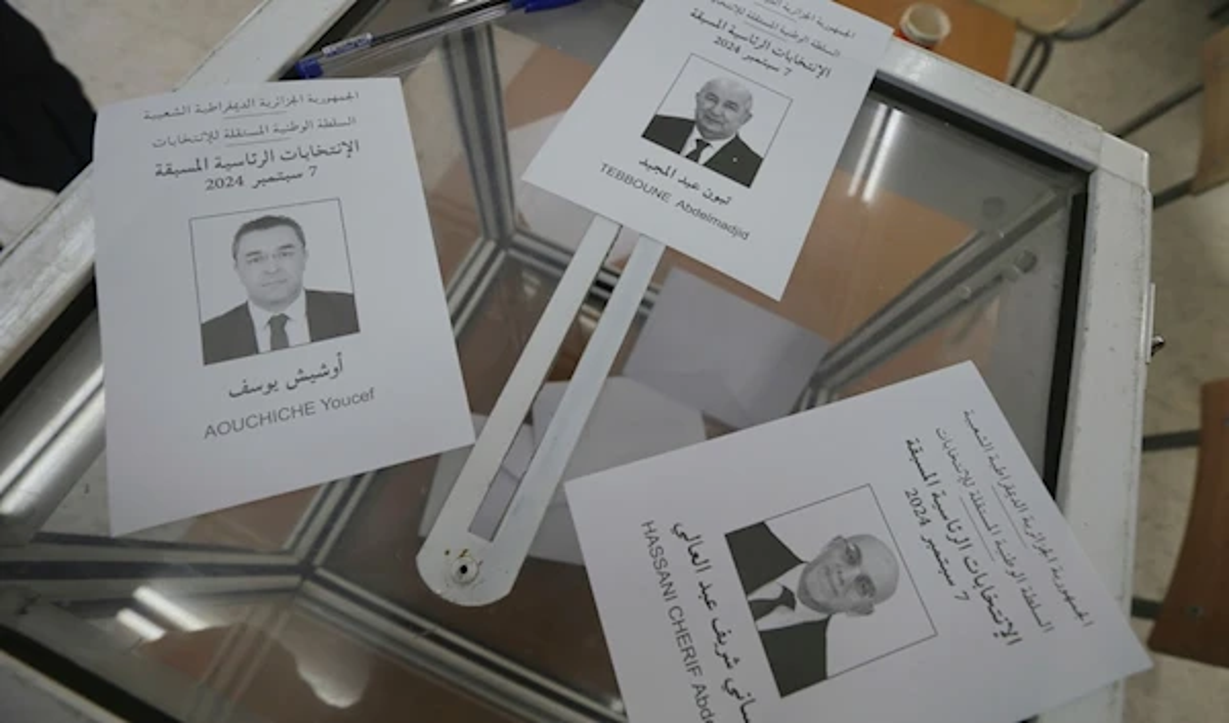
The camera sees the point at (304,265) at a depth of 39 centimetres.
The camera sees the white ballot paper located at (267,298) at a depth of 39 centimetres.
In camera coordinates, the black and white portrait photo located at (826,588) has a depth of 36 centimetres.
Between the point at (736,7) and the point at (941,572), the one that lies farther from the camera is the point at (736,7).
